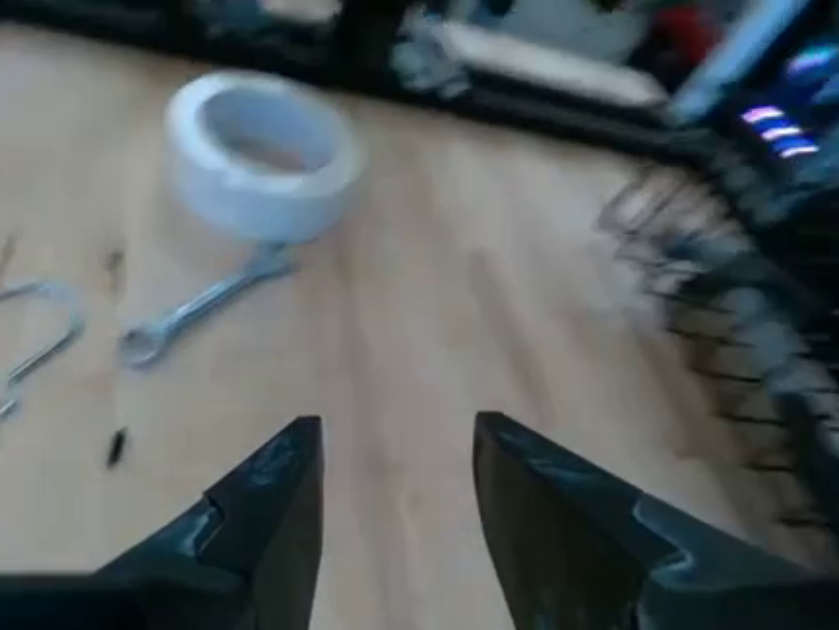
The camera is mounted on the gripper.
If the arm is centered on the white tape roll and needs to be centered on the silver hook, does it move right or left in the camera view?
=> Left.
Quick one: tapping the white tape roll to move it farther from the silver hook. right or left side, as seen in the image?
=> Left.
